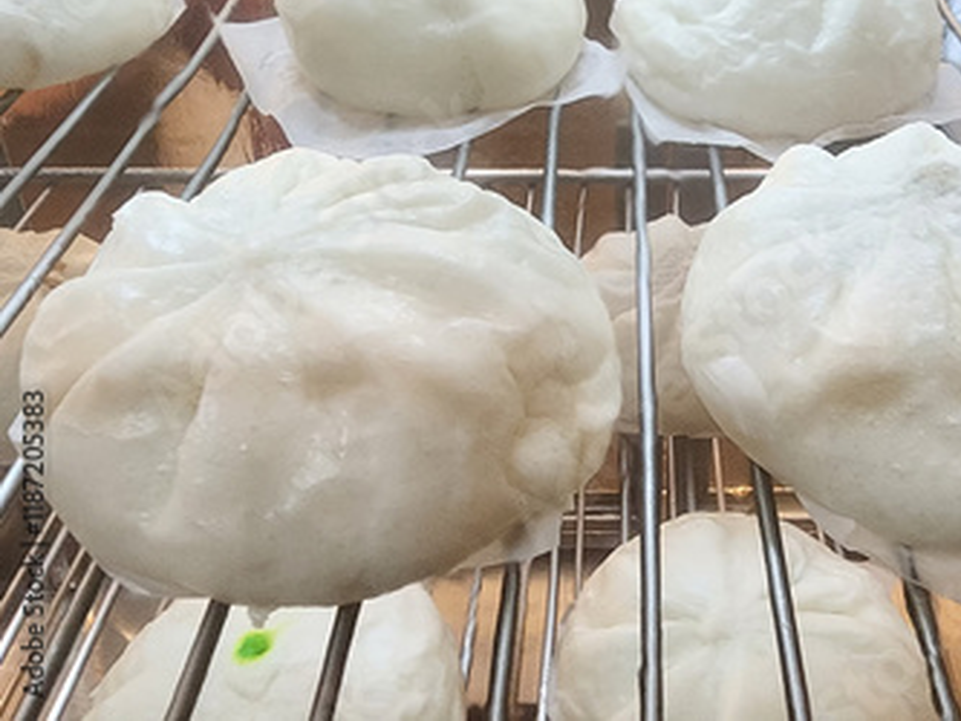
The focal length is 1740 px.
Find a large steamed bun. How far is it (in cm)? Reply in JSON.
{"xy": [321, 382], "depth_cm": 30.0}
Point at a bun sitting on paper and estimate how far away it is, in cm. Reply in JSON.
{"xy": [953, 344], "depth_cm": 32.3}
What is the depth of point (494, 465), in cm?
31.0
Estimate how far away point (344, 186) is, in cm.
34.0
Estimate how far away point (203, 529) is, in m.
0.293
